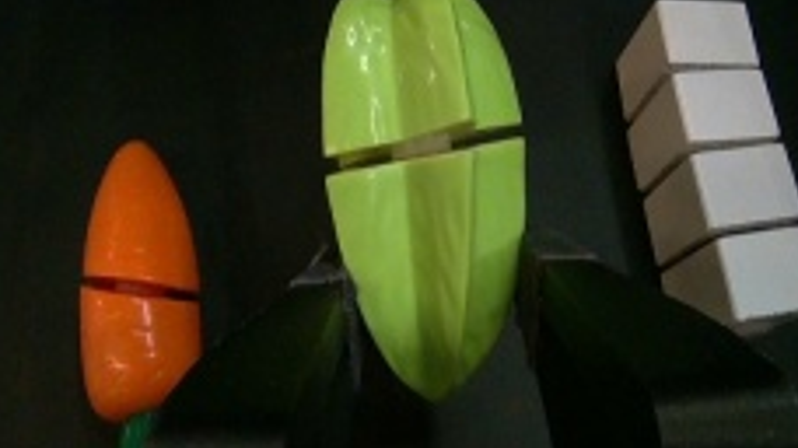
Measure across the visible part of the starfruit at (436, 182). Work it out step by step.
Physical span ~ 4.4 cm
Edges: (327, 191), (522, 176)
Span in pixels = sqrt((522 - 327)**2 + (191 - 176)**2) = 196 px
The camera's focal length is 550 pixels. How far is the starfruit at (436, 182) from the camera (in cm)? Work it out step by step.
Depth = focal length * physical span / span in pixels = 550 * 4.4 / 196 = 12.3 cm
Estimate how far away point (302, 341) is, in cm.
9.1
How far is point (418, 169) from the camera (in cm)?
11.7
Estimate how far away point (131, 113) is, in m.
0.21
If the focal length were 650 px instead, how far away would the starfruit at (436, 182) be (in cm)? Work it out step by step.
Depth = focal length * physical span / span in pixels = 650 * 4.4 / 196 = 14.6 cm
